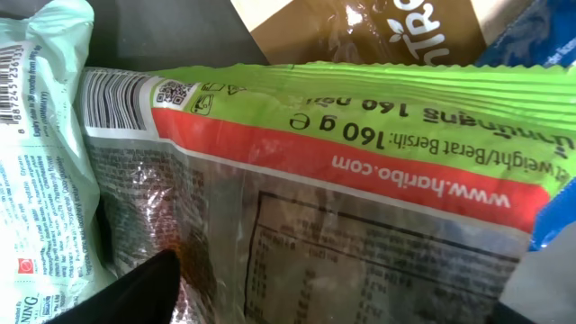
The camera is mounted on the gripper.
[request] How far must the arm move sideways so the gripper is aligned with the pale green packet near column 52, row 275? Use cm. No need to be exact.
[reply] Left by 8 cm.
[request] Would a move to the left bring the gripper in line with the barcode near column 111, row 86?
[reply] Yes.
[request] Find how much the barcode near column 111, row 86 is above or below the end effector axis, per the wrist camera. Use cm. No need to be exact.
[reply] Up by 5 cm.
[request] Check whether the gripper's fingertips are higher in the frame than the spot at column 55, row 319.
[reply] Yes.
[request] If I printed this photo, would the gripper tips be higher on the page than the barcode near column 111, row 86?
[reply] No.
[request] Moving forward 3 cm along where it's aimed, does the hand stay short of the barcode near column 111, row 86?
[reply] No.
